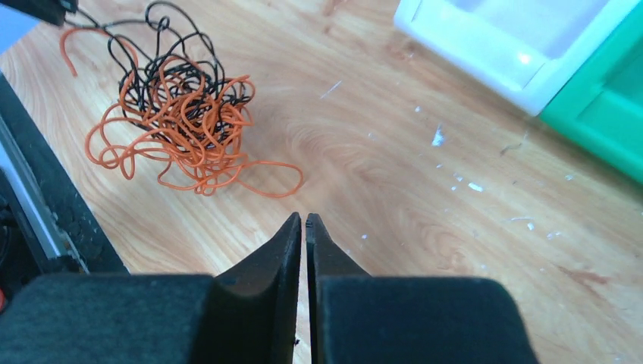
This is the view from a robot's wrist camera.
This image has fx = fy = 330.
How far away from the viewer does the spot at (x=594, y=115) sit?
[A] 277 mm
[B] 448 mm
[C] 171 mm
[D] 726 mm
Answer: C
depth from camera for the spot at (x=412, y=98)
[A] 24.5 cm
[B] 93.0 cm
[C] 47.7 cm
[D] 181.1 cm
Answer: A
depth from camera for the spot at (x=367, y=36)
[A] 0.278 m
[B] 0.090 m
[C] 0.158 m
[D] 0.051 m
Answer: A
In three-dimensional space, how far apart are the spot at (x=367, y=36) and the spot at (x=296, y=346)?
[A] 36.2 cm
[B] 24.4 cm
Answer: B
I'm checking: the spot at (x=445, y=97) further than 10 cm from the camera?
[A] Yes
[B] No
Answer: A
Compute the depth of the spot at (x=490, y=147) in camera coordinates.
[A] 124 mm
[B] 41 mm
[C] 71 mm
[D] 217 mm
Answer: D
